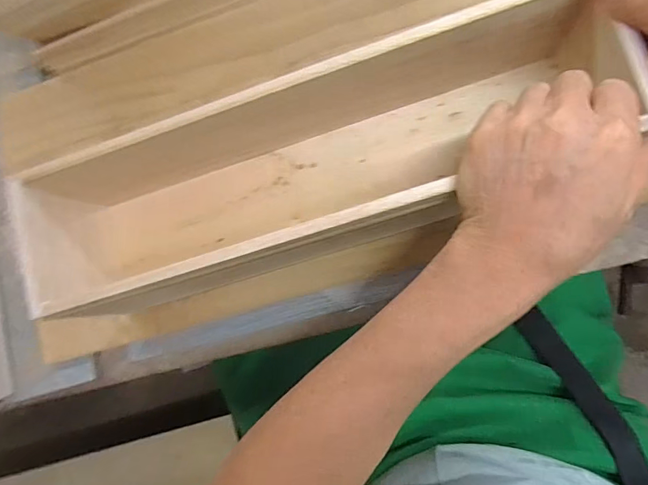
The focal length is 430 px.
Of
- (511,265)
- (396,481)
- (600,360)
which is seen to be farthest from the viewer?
(600,360)

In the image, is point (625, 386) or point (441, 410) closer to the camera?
point (441, 410)

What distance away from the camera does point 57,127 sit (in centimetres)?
39.0

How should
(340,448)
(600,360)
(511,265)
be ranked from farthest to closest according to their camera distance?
(600,360)
(340,448)
(511,265)

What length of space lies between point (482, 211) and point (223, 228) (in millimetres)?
215

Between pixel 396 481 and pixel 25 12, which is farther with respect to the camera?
pixel 25 12

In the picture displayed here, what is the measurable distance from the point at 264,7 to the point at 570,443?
430 mm

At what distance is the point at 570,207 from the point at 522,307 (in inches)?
2.07

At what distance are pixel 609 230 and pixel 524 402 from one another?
19.6cm

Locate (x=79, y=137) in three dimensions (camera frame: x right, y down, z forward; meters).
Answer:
(-0.210, -0.091, 0.391)

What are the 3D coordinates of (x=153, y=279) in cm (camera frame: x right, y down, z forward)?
(-10.3, 2.3, 27.2)

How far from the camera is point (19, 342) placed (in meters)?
0.42

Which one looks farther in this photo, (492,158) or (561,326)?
(561,326)

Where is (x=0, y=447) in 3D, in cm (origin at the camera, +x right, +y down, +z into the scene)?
(-97.2, 62.0, 138.2)

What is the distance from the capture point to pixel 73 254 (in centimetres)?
32.4

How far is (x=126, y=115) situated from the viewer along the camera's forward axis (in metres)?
0.40

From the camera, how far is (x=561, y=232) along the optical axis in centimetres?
18.9

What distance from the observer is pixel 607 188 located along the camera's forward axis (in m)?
0.18

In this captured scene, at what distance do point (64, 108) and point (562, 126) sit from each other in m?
0.40

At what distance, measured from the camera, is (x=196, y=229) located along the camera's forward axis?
1.192 ft

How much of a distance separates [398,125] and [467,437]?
25.5 centimetres

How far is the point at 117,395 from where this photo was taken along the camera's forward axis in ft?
3.81

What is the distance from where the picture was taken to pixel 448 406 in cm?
34.8
